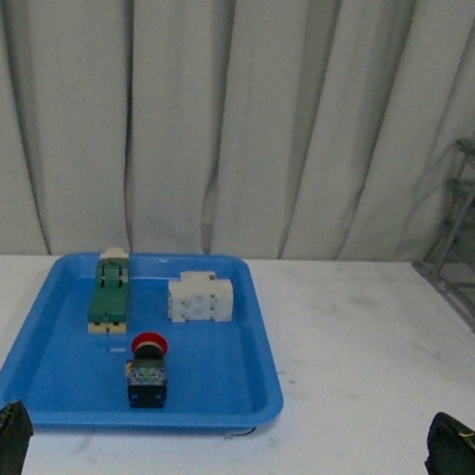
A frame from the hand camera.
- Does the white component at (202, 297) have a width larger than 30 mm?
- yes
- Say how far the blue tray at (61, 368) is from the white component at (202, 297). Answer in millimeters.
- Straight line: 181 mm.
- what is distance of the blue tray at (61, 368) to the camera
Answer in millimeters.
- Approximately 519 mm.
